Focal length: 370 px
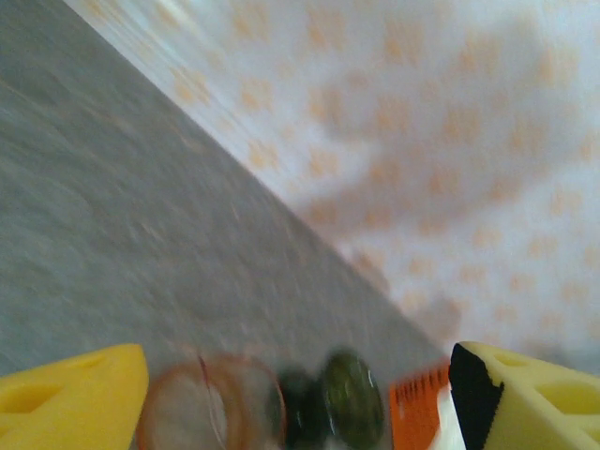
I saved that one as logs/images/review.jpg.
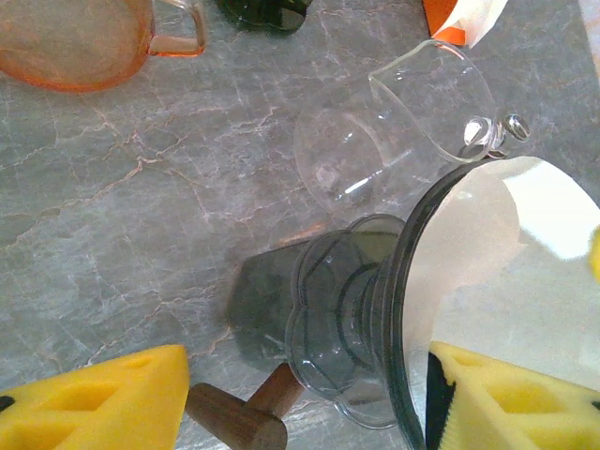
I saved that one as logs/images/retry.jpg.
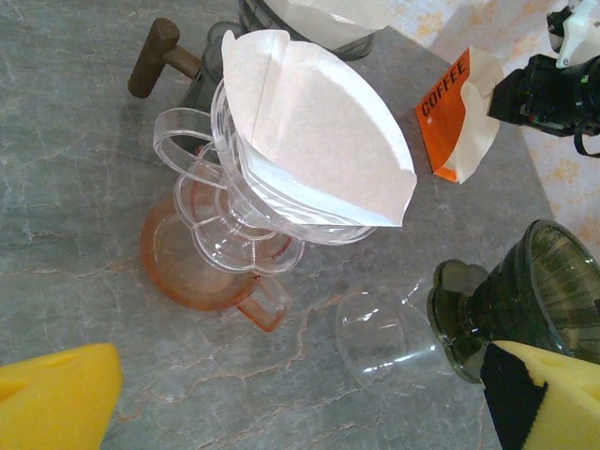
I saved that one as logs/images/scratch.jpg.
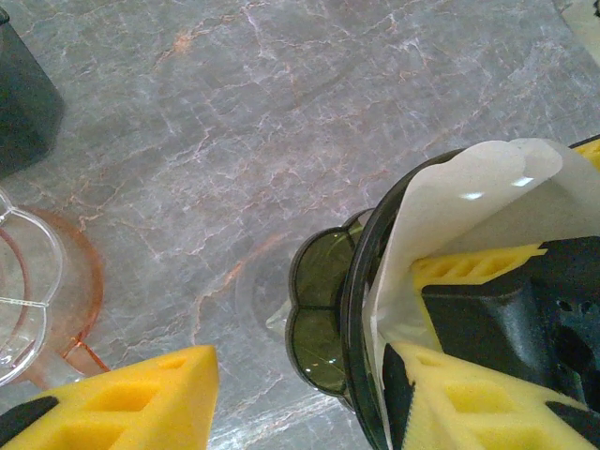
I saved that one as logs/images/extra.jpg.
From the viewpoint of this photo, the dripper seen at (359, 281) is 9 cm away.
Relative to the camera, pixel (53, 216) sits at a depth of 24 cm.
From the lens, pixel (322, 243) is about 16 cm away.
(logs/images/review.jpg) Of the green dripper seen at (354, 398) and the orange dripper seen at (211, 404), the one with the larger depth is the green dripper.
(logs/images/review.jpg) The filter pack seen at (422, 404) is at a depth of 52 cm.
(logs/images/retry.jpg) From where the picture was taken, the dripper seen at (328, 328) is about 16 cm away.
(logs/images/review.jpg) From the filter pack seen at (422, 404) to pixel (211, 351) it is 33 cm.
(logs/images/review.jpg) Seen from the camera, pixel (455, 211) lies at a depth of 60 cm.
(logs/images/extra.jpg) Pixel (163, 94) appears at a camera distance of 27 cm.
